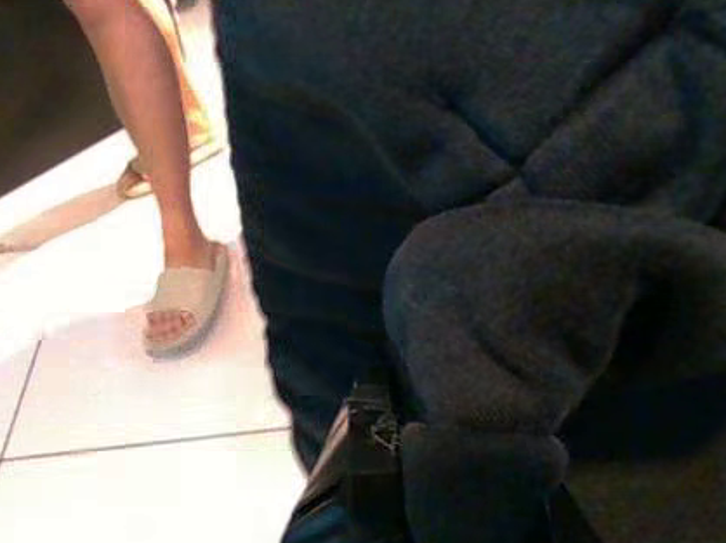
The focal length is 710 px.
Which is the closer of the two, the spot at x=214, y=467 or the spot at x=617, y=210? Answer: spot at x=617, y=210
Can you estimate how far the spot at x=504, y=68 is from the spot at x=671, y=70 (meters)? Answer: 0.018
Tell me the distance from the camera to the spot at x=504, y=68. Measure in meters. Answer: 0.080
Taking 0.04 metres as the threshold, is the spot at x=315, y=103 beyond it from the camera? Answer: Yes
